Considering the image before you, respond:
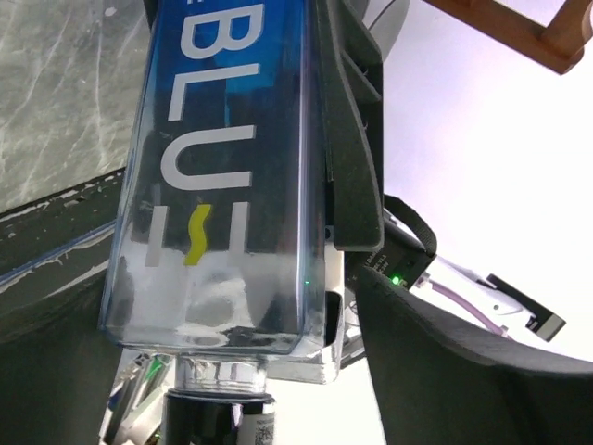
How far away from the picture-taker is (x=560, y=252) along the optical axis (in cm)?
72.7

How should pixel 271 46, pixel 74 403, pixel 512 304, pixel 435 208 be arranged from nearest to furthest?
1. pixel 74 403
2. pixel 271 46
3. pixel 512 304
4. pixel 435 208

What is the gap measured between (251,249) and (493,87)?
69.3 cm

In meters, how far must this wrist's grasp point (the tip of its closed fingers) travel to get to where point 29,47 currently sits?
0.177

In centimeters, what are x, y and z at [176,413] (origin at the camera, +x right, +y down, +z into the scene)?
(-3.3, 5.2, 10.6)

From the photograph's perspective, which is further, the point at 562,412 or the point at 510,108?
the point at 510,108

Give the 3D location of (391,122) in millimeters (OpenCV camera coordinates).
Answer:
(174, -185, 760)

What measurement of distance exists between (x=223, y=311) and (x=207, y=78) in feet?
0.226

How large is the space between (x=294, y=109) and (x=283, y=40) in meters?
0.027

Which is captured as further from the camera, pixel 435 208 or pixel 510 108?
pixel 435 208

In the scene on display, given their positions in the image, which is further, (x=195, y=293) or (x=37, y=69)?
(x=37, y=69)

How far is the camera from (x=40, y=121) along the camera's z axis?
0.776ft

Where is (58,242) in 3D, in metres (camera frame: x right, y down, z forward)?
(-0.201, 0.017, 0.322)

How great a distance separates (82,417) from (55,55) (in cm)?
20.8

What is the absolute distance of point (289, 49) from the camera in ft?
0.398

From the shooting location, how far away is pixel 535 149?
2.230 ft

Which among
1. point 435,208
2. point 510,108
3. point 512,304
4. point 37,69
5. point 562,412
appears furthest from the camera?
point 435,208

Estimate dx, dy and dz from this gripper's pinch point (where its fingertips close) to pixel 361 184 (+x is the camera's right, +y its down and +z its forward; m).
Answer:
(0.045, -0.033, 0.016)

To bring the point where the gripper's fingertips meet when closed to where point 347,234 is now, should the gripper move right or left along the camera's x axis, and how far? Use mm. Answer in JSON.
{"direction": "right", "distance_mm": 41}

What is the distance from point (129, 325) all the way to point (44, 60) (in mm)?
194

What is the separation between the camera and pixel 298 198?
10.4cm

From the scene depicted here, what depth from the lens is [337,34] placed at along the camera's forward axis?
157 millimetres

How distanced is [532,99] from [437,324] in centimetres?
68.6

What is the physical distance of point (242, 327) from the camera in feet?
0.318

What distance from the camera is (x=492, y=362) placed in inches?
2.60

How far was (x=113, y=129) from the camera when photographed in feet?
0.988

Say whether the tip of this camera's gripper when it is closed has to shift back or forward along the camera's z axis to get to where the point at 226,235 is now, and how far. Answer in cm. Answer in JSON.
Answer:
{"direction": "back", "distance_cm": 4.5}
